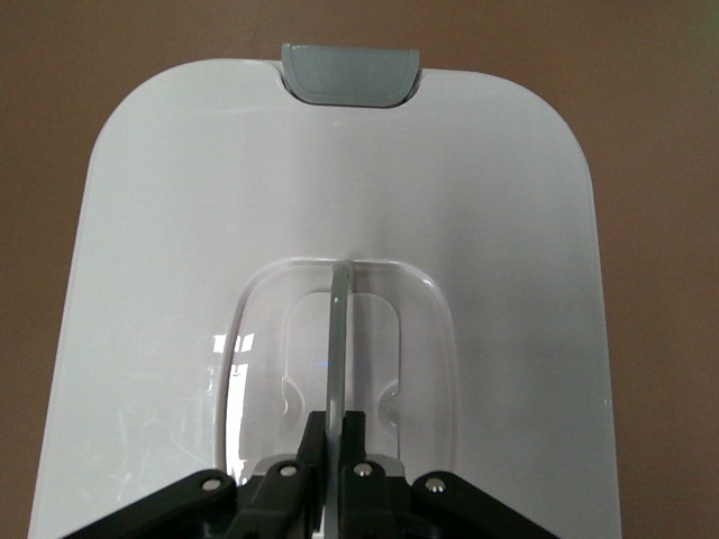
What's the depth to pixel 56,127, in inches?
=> 14.1 in.
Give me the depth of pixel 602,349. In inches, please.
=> 7.3 in.
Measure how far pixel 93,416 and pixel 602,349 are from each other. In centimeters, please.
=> 21.4 cm.
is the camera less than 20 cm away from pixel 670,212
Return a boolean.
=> False
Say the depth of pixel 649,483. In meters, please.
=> 0.321 m.
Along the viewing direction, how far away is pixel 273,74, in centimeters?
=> 21.3 cm.
